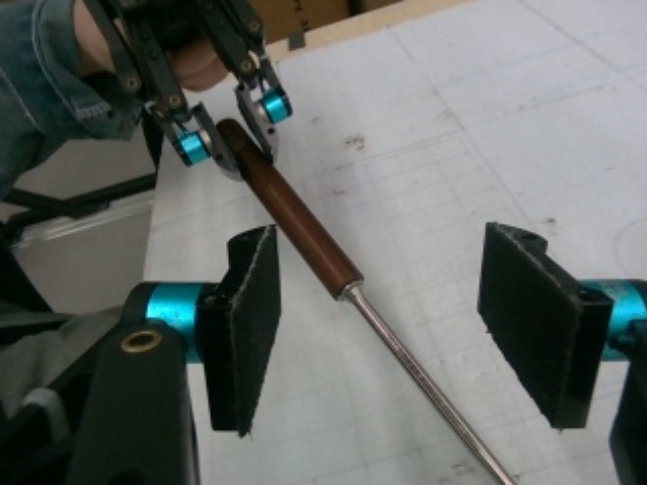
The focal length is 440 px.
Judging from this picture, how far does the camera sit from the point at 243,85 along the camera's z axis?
0.23 m

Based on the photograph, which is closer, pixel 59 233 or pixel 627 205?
pixel 627 205

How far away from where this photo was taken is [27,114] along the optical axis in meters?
0.33

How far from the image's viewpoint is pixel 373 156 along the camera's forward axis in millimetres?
327

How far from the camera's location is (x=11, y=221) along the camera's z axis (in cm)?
152.7

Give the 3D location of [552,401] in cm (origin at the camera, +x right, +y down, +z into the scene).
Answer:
(4.1, 2.8, 7.7)

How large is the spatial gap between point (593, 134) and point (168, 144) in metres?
0.35

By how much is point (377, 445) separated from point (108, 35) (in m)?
0.24

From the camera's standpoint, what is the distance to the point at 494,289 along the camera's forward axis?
10.3 cm

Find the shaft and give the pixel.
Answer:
[413,364]

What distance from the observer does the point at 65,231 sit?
145.6cm

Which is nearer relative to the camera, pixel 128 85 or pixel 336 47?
pixel 128 85

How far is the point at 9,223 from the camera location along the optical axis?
1.52 m

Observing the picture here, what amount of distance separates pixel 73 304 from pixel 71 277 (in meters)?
0.11

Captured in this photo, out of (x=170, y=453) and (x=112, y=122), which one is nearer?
(x=170, y=453)

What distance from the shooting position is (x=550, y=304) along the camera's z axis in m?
0.08

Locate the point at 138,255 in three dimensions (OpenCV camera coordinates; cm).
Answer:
(-53.5, 3.8, 128.8)

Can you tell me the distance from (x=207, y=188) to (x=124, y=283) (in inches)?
39.31
